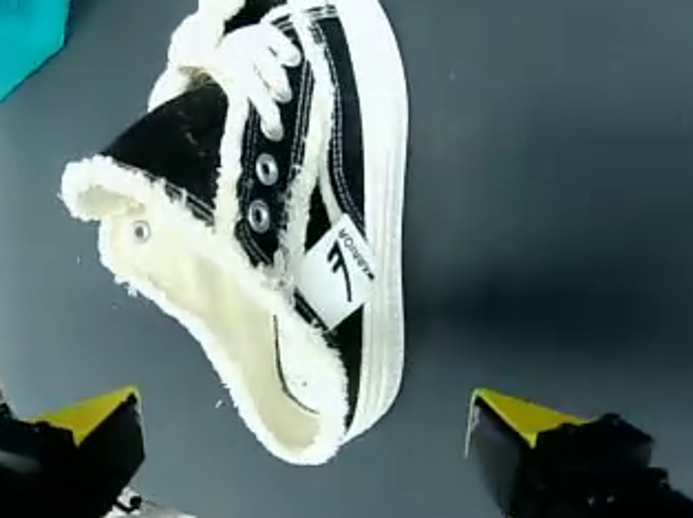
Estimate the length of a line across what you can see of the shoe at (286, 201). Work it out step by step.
Physical span ~ 14.7 cm
Endpoints: (164, 309), (405, 98)
Span in pixels = sqrt((405 - 164)**2 + (309 - 98)**2) = 320 px
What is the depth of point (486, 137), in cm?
19.5
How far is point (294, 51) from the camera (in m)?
0.184
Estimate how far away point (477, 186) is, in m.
0.198
